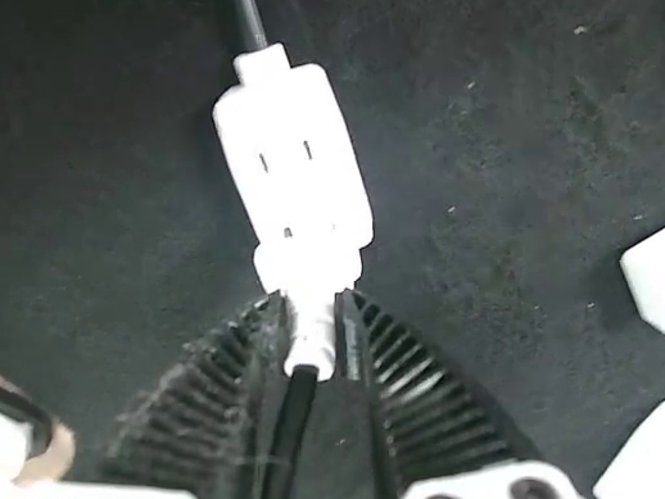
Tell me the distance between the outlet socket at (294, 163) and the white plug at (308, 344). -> 0.043 meters
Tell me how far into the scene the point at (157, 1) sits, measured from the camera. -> The point at (157, 1) sits about 0.148 meters away.
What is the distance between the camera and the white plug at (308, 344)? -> It's roughly 0.130 meters from the lens.
